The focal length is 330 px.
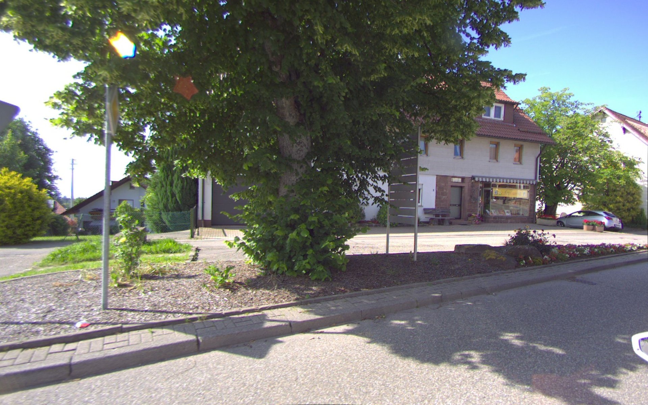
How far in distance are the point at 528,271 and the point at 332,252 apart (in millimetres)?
4097

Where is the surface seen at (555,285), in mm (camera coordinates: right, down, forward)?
(4348, 1465, 6307)

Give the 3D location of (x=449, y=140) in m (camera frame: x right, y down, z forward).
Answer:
(2.64, -1.32, 7.15)

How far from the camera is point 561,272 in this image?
281 inches

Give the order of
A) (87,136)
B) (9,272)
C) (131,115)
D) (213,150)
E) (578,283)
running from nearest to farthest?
(87,136) < (131,115) < (213,150) < (578,283) < (9,272)

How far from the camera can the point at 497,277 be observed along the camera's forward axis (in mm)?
6254

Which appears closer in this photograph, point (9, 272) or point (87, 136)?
point (87, 136)

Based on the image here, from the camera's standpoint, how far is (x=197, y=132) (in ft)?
18.5

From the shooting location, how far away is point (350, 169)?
583 cm

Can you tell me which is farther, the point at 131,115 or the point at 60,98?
the point at 131,115

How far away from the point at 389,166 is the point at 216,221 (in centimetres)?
1174

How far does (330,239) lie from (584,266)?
6.35m

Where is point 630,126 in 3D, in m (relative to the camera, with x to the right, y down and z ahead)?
(27.20, -6.78, 29.76)

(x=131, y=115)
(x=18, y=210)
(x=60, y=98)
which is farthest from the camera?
(x=18, y=210)

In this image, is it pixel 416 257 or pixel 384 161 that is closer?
pixel 384 161

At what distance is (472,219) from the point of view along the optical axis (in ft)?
67.9

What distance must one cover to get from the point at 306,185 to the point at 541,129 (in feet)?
85.7

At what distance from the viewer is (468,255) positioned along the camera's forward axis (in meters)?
7.81

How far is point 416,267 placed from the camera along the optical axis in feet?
21.2

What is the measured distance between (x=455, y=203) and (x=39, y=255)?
794 inches

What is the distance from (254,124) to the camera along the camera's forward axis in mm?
5204

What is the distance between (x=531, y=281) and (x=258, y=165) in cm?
561

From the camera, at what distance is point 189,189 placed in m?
15.6
